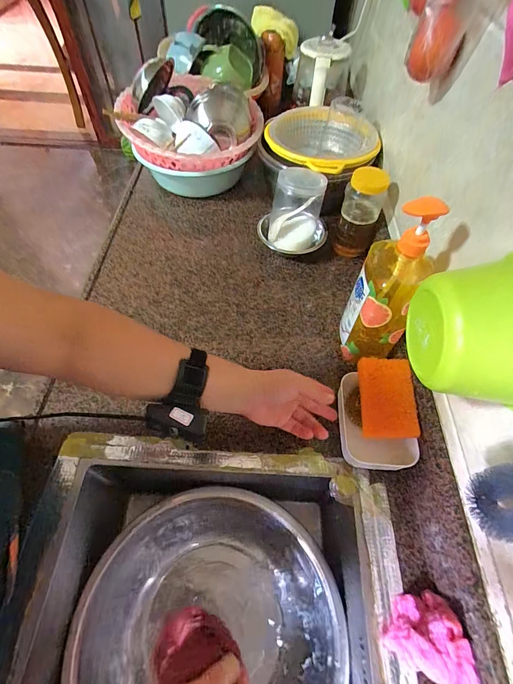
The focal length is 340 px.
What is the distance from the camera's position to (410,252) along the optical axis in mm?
449

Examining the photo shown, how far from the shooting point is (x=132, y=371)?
375 millimetres

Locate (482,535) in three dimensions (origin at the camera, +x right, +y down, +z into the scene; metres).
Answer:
(0.258, 0.221, 0.385)

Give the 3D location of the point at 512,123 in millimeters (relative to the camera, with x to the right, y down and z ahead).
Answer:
(275, -235, 361)

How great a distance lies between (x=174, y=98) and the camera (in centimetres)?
76.9

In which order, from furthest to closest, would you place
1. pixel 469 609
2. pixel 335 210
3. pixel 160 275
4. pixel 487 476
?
pixel 335 210
pixel 160 275
pixel 469 609
pixel 487 476

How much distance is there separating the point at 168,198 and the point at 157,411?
2.250 ft

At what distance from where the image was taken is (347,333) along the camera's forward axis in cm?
59.5

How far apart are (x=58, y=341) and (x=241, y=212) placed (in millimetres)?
624

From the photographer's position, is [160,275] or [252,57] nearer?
[160,275]

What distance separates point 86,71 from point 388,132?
2024 millimetres

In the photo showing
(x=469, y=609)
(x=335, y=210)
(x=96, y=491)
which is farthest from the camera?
(x=335, y=210)

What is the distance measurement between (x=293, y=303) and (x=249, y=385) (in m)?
0.304

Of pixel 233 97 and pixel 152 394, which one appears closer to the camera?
pixel 152 394

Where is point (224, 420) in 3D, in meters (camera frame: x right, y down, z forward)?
(-0.050, 0.125, 0.533)

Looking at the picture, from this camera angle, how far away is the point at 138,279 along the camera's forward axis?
0.707 m

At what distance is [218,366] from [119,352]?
0.393ft

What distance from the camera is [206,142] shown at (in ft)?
2.508

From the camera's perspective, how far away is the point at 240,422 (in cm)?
53.6

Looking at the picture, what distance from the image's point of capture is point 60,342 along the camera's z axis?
338 mm

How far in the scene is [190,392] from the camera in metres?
0.398

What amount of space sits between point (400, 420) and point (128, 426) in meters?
0.422

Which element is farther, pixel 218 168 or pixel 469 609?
pixel 218 168
